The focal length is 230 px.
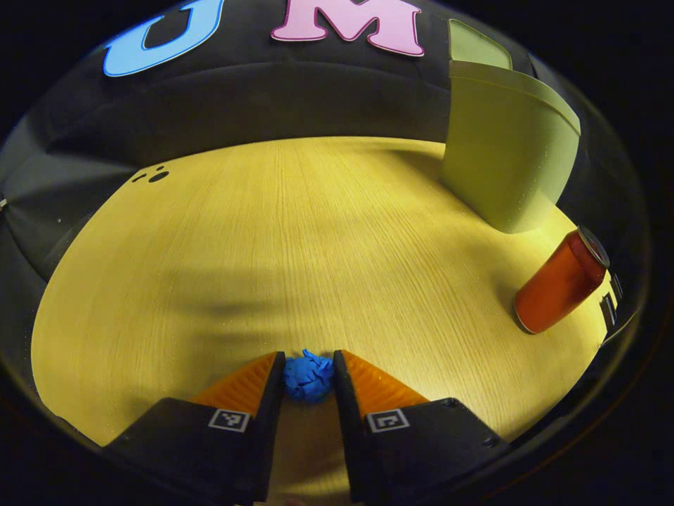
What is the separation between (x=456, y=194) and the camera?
13.46 inches

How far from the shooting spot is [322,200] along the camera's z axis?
0.968 feet

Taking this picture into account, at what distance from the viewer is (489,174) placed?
25.5 cm

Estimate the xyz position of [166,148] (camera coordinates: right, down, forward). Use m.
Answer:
(-0.426, -0.316, 0.396)

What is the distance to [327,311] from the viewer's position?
6.99 inches

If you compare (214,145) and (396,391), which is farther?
(214,145)

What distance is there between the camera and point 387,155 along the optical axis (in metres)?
0.444

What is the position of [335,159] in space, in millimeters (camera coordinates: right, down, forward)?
(1, -208, 407)

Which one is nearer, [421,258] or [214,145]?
[421,258]

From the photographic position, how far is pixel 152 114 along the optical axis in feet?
0.933

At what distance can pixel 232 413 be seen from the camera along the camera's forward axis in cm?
5.9

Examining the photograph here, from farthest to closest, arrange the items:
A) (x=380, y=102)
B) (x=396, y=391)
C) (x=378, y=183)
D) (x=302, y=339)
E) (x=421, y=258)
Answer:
(x=380, y=102), (x=378, y=183), (x=421, y=258), (x=302, y=339), (x=396, y=391)

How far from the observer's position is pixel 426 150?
0.509 metres

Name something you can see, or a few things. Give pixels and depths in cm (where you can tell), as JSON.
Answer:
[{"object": "blue crumpled paper", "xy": [307, 378], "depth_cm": 11.6}, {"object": "wooden desktop", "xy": [275, 246], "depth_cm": 22.8}, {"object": "orange-red pop can", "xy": [561, 280]}, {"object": "pale green bin", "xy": [504, 155]}]

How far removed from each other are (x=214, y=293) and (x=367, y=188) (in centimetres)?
26.4

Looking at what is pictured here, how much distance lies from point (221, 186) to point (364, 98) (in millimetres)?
406

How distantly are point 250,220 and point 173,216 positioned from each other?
132 millimetres

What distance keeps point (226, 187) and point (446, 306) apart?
356 millimetres
